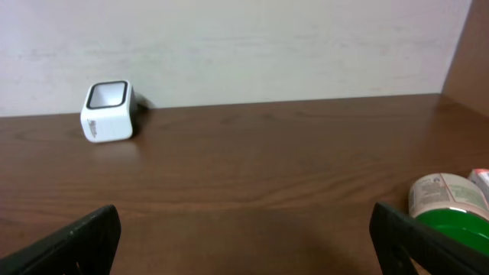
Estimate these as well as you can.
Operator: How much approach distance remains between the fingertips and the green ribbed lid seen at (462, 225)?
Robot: 9.8cm
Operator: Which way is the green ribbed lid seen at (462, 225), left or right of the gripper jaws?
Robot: right
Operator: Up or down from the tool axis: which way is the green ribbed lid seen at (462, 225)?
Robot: down
